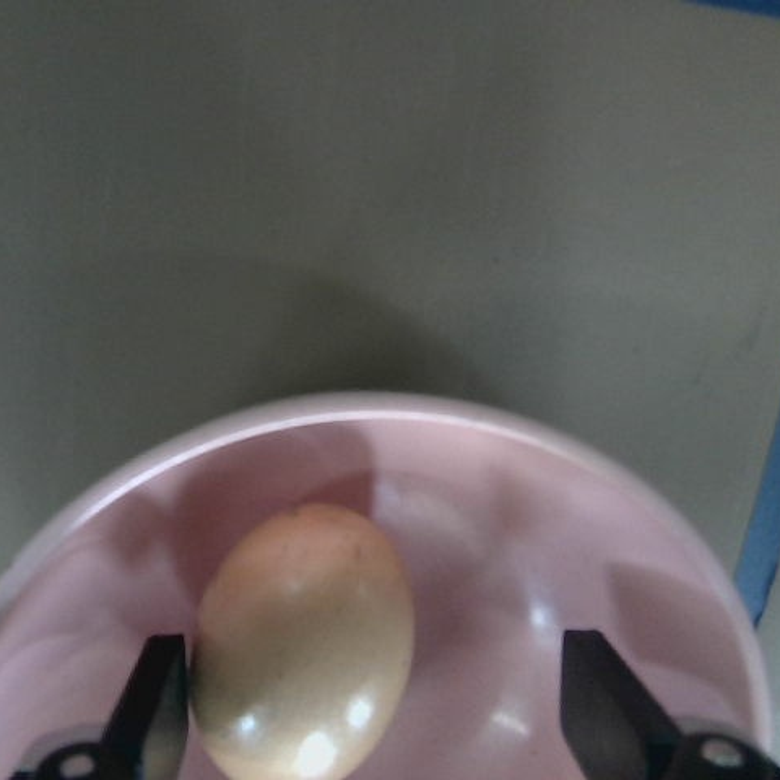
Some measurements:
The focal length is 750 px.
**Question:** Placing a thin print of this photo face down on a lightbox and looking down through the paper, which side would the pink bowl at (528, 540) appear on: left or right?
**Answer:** Left

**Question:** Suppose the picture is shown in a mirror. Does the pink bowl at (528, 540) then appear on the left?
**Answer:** Yes

